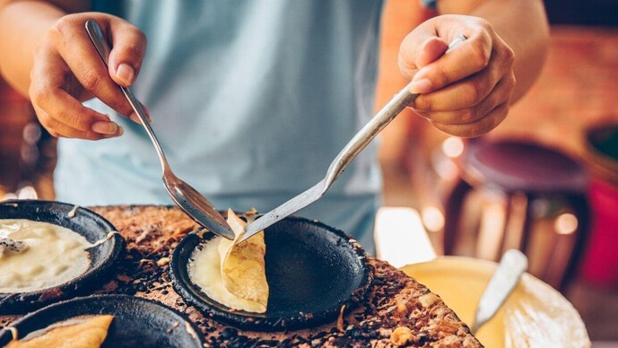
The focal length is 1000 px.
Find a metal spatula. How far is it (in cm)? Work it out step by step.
Position in the image: (340, 159)
Opposite edges: (238, 241), (465, 39)
Apparent size = √((465 - 238)² + (241 - 39)²) = 304 px
True size ≈ 21.8 cm
Depth = focal length × true size / apparent size = 1000 × 21.8 / 304 = 71.7 cm
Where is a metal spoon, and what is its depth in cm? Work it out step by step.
Position in the image: (169, 178)
Opposite edges: (86, 23), (230, 239)
Apparent size = √((230 - 86)² + (239 - 23)²) = 260 px
True size ≈ 20.5 cm
Depth = focal length × true size / apparent size = 1000 × 20.5 / 260 = 78.8 cm
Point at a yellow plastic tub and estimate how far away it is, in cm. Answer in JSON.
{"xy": [518, 339], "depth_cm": 85.5}
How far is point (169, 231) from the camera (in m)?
0.830
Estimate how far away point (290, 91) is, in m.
0.909
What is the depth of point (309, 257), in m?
0.801
